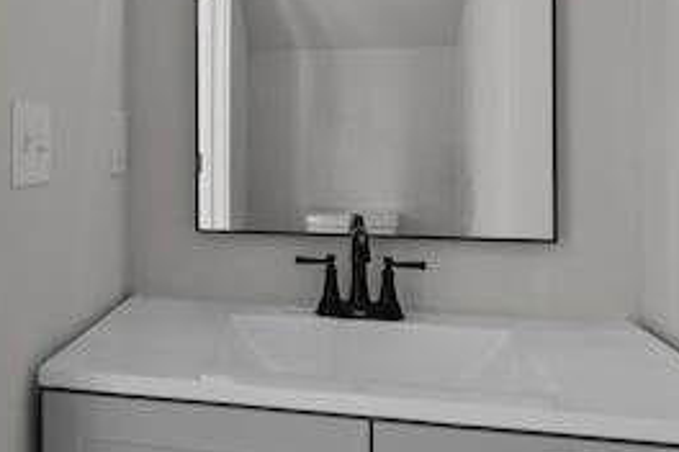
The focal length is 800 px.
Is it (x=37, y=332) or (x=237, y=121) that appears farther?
(x=237, y=121)

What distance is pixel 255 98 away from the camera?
1.64 m

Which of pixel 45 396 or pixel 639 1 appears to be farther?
pixel 639 1

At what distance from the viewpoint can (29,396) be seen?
1121mm

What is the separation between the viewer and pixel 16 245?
1.05 meters

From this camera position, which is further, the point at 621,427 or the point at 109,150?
the point at 109,150

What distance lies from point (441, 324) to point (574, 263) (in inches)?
11.5

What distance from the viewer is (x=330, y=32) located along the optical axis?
1.62 meters

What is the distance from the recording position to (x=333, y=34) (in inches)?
64.0

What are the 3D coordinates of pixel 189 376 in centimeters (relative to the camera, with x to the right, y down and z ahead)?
(-22, 22, 116)

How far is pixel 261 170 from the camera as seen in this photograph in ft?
5.40

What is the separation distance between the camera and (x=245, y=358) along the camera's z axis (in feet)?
4.89

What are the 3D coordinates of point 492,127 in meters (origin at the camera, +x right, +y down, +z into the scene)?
(0.28, -0.20, 1.62)

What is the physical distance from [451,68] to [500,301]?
462 millimetres

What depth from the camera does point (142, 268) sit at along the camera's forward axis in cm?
168

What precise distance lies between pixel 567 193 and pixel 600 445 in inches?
24.7

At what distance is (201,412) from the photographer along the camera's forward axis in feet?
3.75

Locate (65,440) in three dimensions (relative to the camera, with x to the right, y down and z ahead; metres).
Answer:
(-0.40, 0.31, 1.15)

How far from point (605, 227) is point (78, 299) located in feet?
3.25

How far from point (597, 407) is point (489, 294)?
20.5 inches

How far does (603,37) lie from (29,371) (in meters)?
1.20
